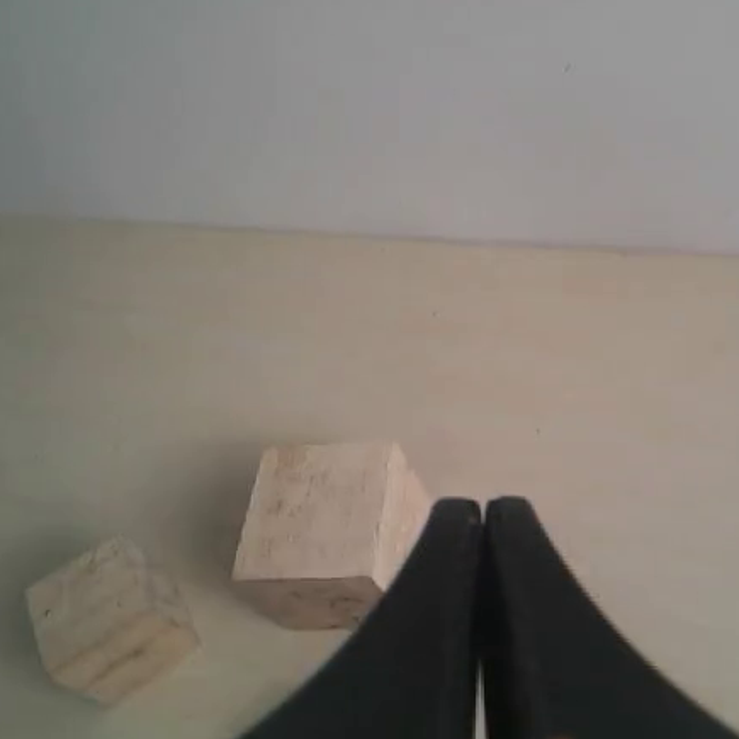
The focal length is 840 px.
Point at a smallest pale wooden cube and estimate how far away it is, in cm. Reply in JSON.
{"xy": [112, 624], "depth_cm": 43.5}
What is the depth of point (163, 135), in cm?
69.1
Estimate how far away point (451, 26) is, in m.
0.530
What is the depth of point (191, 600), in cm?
52.0
